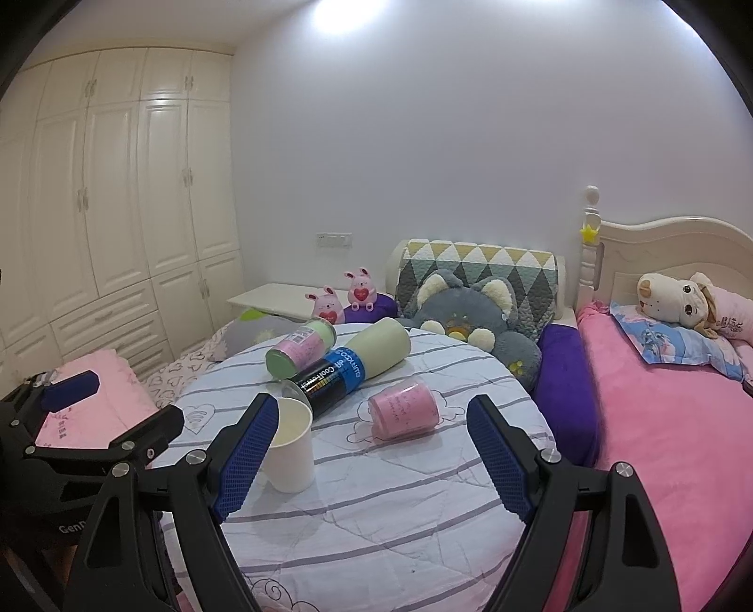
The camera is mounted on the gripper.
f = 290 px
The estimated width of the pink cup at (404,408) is 8 cm.
